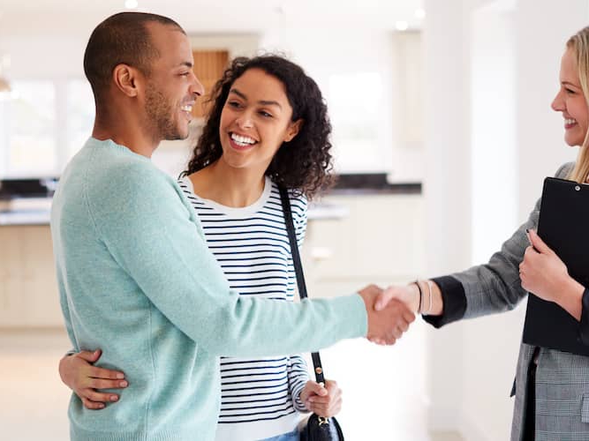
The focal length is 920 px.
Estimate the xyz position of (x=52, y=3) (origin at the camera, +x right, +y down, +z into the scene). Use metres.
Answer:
(-1.87, -1.68, 7.01)

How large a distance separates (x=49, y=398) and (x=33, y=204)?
10.2 ft

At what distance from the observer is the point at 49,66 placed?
9200mm

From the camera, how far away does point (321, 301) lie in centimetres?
149

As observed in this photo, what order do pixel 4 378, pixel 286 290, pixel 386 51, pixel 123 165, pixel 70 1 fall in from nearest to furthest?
pixel 123 165 < pixel 286 290 < pixel 4 378 < pixel 70 1 < pixel 386 51

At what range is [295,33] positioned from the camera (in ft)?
30.0

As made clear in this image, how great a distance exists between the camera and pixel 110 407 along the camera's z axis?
56.6 inches

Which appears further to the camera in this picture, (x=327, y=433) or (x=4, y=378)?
(x=4, y=378)

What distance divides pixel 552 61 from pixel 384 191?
5465mm

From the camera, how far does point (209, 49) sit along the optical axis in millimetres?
8730

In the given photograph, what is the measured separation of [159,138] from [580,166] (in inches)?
30.8

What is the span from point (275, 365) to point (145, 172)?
670mm

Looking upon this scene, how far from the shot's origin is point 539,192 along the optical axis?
3.23 metres

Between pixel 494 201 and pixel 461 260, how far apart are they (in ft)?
1.03

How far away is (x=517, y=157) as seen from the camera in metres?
3.53

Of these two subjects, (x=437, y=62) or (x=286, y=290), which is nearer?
(x=286, y=290)

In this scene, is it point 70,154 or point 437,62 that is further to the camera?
point 70,154

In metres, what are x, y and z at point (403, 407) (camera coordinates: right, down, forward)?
(0.58, 1.00, 5.00)

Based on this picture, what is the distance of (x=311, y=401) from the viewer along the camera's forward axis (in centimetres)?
187

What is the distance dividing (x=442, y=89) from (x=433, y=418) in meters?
1.60

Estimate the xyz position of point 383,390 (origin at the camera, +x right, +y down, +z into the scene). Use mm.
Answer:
(510, 977, 5353)

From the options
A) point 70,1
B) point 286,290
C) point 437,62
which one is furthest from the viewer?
point 70,1

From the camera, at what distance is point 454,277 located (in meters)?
2.00
